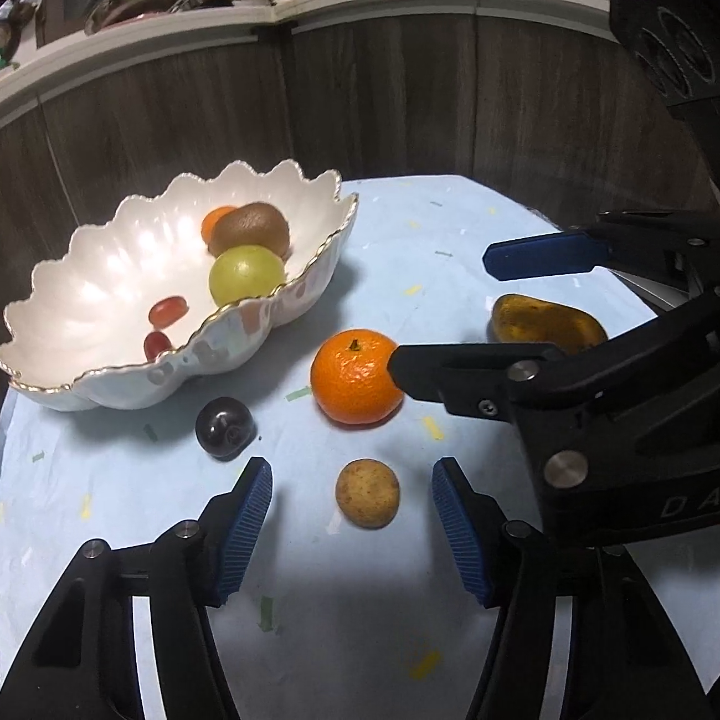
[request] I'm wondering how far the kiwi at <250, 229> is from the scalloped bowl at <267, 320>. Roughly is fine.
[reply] They're about 0.11 m apart.
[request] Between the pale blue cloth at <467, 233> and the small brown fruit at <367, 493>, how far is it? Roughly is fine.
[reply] My estimate is 0.26 m.
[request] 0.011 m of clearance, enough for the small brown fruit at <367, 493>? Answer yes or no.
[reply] no
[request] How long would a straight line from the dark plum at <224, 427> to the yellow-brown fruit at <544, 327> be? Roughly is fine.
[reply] About 0.17 m apart.
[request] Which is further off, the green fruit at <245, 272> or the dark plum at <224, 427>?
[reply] The more distant is the green fruit.
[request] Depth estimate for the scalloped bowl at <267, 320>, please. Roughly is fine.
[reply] 0.15 m from the camera.
